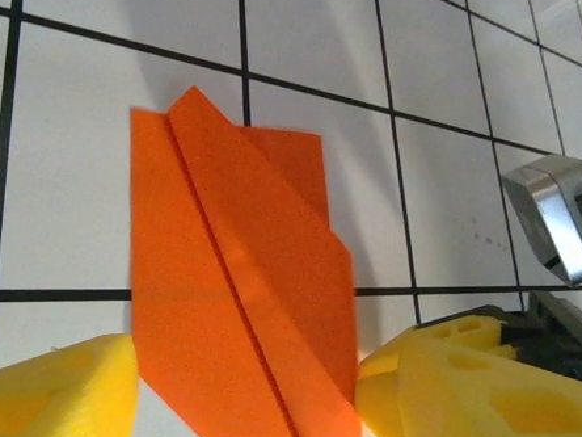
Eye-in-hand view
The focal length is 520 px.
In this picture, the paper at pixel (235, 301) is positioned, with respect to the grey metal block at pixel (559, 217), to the left.
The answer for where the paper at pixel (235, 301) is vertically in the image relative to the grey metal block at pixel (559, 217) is down.
